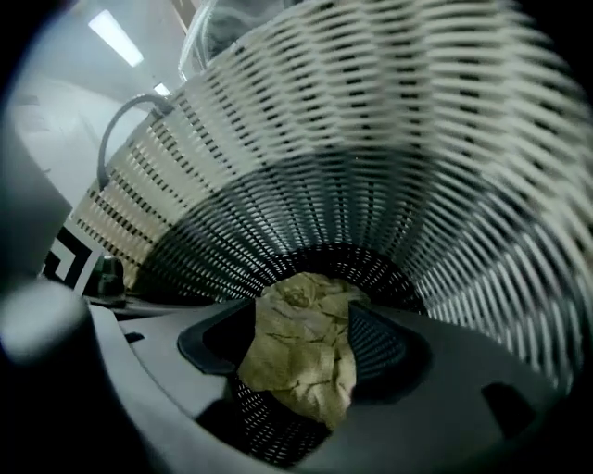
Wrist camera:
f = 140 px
| the spot at (301, 290) camera range | 287 millimeters |
| depth of the spot at (194, 238) | 185 millimeters |
| the spot at (418, 165) to the spot at (217, 243) straight line | 273 millimeters |
| depth of the spot at (199, 158) | 132 millimeters |
| the spot at (234, 203) depth estimate | 182 millimeters |
